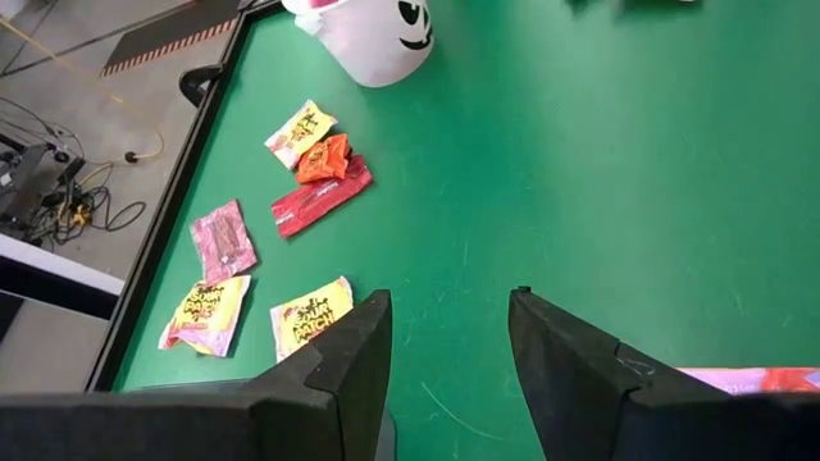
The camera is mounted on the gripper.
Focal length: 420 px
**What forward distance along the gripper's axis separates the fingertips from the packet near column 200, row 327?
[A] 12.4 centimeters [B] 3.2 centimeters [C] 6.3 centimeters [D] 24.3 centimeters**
D

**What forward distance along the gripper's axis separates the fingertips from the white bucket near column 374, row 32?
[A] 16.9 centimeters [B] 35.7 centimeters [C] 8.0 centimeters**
B

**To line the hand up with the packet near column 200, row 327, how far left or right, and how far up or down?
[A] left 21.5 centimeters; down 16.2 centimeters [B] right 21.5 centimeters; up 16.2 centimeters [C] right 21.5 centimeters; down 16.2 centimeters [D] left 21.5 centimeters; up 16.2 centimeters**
A

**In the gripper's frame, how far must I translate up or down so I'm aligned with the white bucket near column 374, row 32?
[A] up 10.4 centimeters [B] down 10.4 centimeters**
A

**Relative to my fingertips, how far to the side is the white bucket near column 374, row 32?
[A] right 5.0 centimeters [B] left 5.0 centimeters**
B

